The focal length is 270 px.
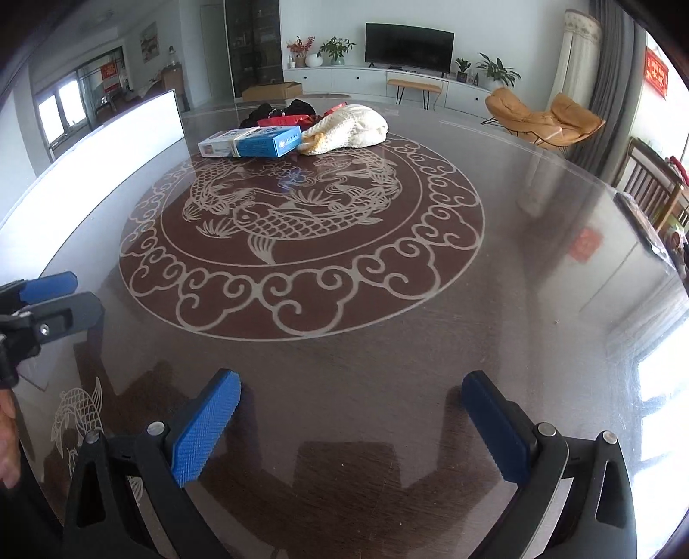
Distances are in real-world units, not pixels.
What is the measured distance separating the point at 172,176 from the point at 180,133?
195 mm

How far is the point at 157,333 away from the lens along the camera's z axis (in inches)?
5.07

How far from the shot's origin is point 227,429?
10.1 centimetres

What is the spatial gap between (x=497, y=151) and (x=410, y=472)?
40.6cm

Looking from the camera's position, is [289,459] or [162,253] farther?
[162,253]

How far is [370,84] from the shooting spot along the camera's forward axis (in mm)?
2104

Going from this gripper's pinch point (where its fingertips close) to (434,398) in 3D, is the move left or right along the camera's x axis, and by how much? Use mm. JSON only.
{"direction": "right", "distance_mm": 39}

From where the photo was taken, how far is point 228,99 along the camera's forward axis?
2838 mm

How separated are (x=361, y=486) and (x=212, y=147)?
0.35 m

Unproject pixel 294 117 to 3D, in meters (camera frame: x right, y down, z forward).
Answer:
(-0.067, -0.222, 0.271)

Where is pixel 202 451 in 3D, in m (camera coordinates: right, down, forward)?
(-0.050, 0.053, 0.069)

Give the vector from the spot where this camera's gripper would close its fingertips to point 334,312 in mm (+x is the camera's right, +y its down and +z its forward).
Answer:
(-8, -27, 11)

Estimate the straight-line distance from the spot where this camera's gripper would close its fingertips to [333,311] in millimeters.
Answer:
31

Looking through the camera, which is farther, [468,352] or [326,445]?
[468,352]

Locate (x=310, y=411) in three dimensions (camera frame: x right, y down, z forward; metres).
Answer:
(-0.017, 0.052, 0.109)

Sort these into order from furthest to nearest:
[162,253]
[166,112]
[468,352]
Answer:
[166,112], [162,253], [468,352]

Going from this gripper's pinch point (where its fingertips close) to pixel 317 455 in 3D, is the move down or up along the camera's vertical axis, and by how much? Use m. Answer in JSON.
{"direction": "down", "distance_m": 0.032}

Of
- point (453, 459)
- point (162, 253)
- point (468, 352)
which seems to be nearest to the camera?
point (453, 459)

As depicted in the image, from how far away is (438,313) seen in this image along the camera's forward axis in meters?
0.14

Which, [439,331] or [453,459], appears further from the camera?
[439,331]

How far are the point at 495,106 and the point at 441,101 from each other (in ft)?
3.11

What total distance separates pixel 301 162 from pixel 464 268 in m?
0.19

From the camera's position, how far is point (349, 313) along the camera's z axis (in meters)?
0.14

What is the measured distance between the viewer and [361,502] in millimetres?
85

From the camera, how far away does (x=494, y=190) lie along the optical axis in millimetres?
226

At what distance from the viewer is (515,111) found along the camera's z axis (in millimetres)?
1287

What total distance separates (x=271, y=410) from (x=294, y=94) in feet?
10.34
